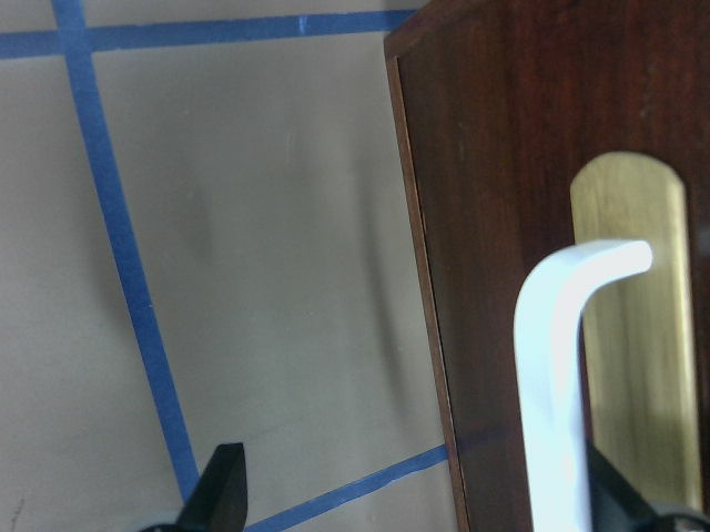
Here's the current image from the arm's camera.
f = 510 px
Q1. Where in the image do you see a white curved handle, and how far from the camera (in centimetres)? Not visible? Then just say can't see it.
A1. x=555, y=377, 13cm

